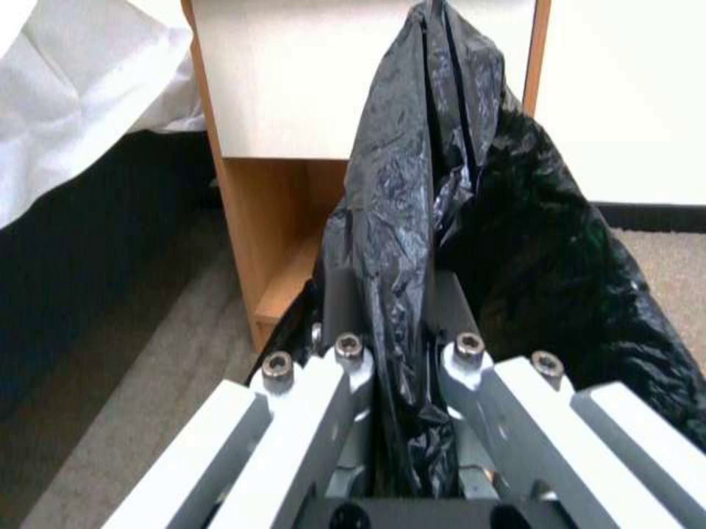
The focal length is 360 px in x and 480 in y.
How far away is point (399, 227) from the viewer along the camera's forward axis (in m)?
0.107

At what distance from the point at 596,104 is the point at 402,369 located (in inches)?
31.56

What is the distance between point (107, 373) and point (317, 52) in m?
0.551

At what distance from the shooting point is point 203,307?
718mm

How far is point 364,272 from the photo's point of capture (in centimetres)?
10.8

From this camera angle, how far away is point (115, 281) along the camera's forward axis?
0.444 m

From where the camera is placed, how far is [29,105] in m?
0.261

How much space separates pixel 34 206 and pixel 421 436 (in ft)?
1.327

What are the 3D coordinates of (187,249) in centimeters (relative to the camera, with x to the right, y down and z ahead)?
(-38.6, -2.3, 85.7)

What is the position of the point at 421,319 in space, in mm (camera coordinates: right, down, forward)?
(20, 12, 99)

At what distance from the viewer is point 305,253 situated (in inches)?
27.56

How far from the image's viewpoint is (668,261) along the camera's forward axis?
71.2 cm

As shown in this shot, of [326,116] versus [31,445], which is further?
[31,445]

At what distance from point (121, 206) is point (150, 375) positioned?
0.271 metres

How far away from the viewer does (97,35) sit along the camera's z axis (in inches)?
11.16

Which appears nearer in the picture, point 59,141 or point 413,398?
point 413,398

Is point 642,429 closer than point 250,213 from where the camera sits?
Yes
